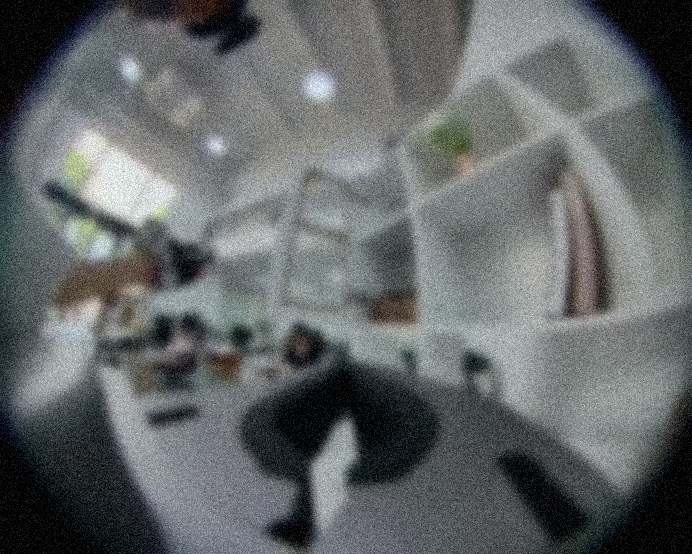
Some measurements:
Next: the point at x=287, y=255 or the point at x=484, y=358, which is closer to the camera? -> point at x=287, y=255
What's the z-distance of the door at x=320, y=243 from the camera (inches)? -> 21.8
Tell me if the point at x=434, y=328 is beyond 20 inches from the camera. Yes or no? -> No
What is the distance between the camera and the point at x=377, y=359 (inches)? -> 22.2
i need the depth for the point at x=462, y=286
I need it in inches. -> 18.2
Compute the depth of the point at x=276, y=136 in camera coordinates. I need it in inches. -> 134.1
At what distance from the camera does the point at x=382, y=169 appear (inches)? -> 23.7
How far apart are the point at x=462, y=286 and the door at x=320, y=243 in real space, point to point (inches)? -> 19.5
